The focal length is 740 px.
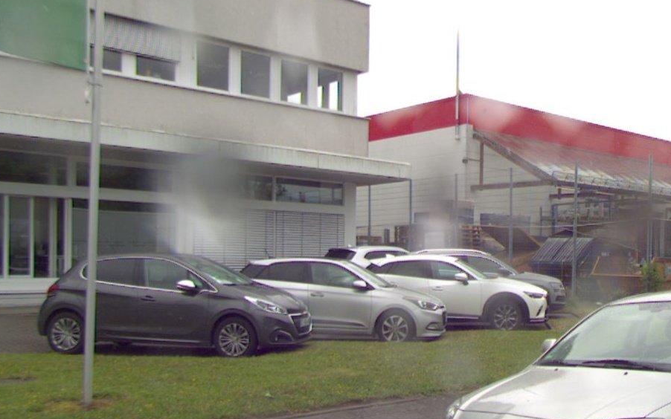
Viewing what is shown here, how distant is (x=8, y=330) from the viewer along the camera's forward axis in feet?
46.4

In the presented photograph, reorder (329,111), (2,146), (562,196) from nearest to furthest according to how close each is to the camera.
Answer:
(2,146) < (329,111) < (562,196)

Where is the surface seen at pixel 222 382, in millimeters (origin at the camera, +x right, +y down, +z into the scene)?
(-1226, 1833, 8236)

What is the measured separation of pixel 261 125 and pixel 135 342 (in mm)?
12348

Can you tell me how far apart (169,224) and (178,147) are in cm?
305

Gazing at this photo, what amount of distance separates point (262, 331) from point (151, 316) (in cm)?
163

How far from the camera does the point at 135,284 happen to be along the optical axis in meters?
10.9

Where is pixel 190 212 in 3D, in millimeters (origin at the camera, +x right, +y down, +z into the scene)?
(-3969, 122, 21218)

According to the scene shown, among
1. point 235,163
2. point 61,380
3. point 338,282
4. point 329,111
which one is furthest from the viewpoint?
point 329,111

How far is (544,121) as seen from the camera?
3821cm

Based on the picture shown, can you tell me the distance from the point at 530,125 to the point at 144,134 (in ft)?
79.2

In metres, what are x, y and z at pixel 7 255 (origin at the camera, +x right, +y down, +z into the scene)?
(-7.70, 1.11, 18.63)

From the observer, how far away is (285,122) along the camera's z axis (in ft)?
75.0

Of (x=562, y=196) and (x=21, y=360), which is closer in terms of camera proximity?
(x=21, y=360)

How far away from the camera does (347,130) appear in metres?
24.2

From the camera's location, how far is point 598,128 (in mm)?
41060

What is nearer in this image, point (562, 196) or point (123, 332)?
point (123, 332)

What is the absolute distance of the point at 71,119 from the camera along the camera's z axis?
19.4 metres

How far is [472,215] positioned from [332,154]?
891 centimetres

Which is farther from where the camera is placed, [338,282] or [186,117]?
[186,117]

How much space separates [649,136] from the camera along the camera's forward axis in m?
44.1

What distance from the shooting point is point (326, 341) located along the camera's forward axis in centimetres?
1331

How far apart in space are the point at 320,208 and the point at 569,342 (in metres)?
18.5
